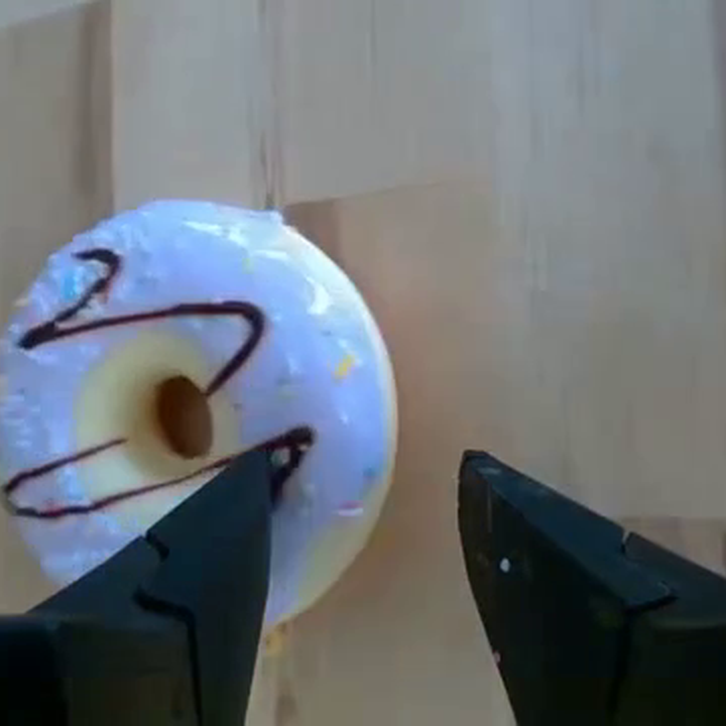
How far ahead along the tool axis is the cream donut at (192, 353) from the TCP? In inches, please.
0.4 in.

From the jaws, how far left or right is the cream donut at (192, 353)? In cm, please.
Left 3.0 cm.

